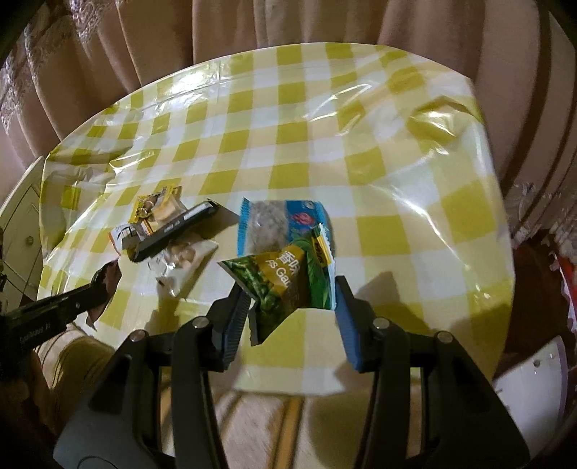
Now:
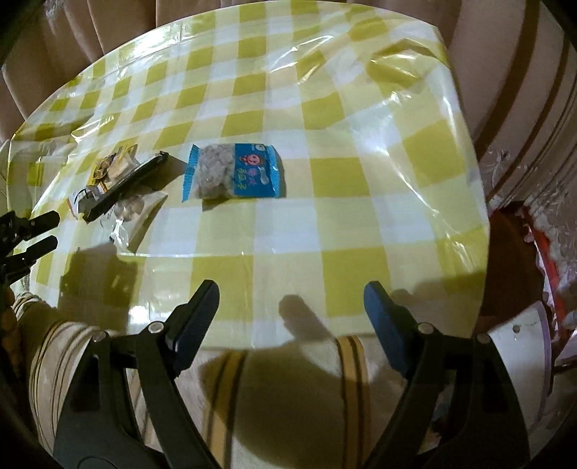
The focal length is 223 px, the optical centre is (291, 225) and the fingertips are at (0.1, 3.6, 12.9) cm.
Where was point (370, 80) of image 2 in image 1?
[410, 137]
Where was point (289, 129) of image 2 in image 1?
[335, 184]
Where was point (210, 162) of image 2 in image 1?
[262, 218]
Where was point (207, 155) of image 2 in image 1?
[259, 211]
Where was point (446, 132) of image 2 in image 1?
[480, 192]
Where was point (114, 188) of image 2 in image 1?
[163, 234]
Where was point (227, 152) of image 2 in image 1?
[279, 210]
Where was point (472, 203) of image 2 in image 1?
[501, 259]
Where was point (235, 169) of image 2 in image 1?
[288, 228]
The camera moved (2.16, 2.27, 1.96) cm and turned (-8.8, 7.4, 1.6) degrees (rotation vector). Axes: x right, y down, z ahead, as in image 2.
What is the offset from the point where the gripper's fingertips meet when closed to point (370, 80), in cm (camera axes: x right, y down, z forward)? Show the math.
In image 1: (410, 137)
Lens distortion: too large to triangulate
Depth by eye: about 21.9 cm
Right of the camera: about 9.7 cm
Down from the camera: about -17.7 cm
From the fingertips = (right, down, depth) - fingertips = (9.7, -17.7, 21.9) - (0.1, 3.6, 12.9) = (9.6, -21.3, 9.0) cm
Between the fingers? no
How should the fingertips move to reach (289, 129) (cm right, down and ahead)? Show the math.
In image 1: (335, 184)
Lens distortion: too large to triangulate
Depth by eye: about 26.7 cm
Right of the camera: about -0.3 cm
Down from the camera: about -12.3 cm
From the fingertips = (right, down, depth) - fingertips = (-0.3, -12.3, 26.7) - (0.1, 3.6, 12.9) = (-0.4, -15.9, 13.8) cm
Between the fingers? no
